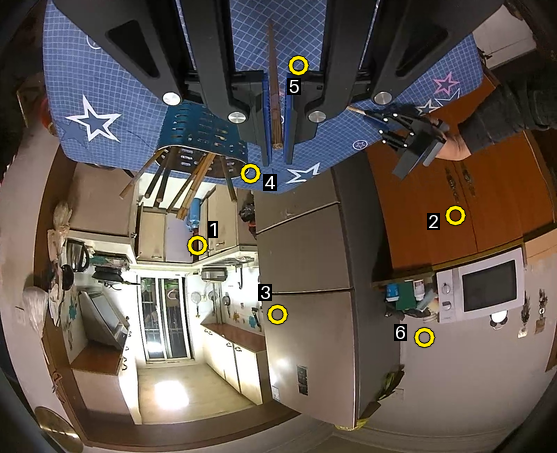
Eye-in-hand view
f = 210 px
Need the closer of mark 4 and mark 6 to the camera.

Mark 4

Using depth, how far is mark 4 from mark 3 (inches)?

29.1 inches

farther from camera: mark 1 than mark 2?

Yes

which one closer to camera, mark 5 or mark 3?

Mark 5

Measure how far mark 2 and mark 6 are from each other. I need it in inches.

31.1 inches

